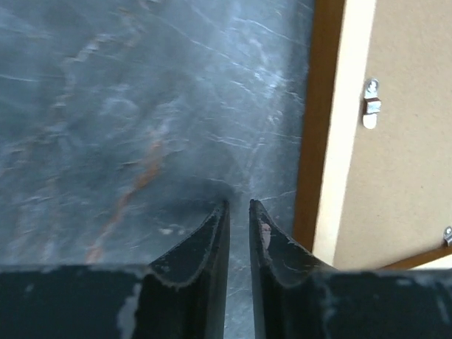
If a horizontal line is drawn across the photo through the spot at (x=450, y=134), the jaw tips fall below it.
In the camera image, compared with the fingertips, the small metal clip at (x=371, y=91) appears higher.
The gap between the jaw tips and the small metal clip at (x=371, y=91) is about 8.2cm.
